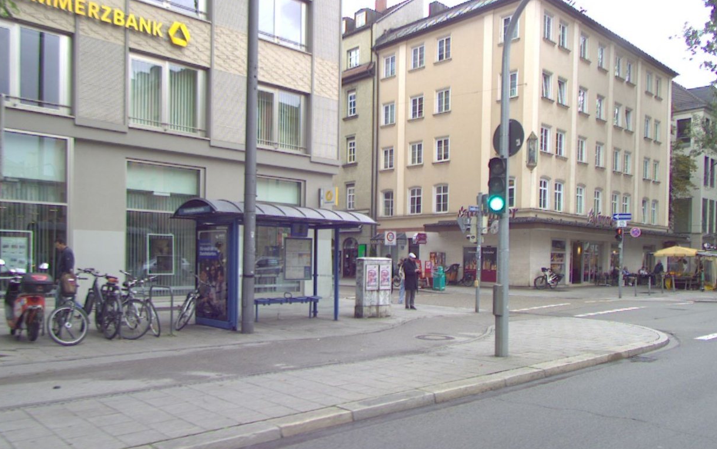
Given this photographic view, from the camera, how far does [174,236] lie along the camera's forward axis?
824 inches

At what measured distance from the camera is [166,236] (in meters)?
18.5

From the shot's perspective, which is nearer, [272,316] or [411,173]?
[272,316]

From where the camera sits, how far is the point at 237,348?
9187mm

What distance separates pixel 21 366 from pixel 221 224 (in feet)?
17.3

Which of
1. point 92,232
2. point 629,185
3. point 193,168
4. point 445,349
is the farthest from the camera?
point 629,185

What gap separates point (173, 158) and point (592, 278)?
97.2 ft

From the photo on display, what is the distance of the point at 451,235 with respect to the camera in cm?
3679

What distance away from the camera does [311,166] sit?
71.9 ft

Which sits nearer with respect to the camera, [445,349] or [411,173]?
[445,349]

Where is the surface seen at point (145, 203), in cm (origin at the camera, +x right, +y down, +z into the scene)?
(-676, -63, 1810)

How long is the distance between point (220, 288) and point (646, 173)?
4025cm

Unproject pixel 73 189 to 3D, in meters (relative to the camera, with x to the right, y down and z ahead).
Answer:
(-7.98, -0.95, 15.83)

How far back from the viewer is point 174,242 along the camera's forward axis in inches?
820

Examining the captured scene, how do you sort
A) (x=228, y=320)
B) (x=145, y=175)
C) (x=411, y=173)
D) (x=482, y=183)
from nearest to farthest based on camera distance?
(x=228, y=320) < (x=145, y=175) < (x=482, y=183) < (x=411, y=173)

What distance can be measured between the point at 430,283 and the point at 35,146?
21935 millimetres

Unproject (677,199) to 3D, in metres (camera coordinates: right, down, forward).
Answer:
(26.38, -1.90, 50.90)

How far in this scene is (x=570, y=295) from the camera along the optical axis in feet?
90.7

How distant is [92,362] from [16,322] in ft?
7.98

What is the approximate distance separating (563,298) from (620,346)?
15.4m

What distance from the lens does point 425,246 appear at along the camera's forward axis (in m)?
38.2

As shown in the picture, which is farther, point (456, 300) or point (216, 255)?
point (456, 300)

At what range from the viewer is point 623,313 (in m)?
18.8
